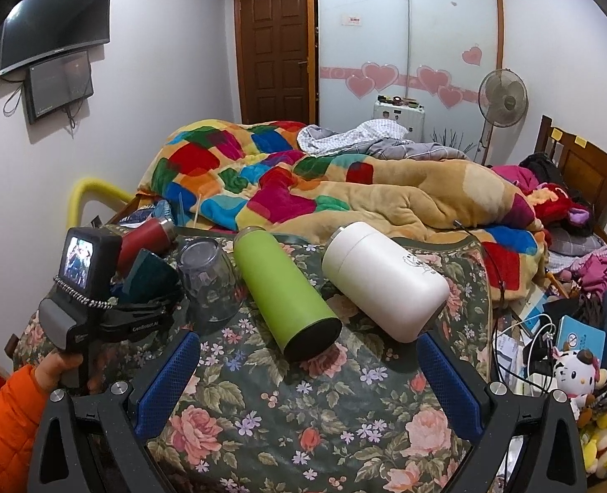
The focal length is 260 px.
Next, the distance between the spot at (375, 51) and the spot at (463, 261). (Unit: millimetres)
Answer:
1882 mm.
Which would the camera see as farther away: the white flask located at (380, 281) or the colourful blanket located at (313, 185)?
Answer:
The colourful blanket.
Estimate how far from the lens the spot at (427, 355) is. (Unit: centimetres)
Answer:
9.9 cm.
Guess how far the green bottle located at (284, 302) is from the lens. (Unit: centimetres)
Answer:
23.9 cm.
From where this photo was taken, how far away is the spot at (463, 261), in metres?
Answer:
0.379 m.
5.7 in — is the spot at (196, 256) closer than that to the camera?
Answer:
No.
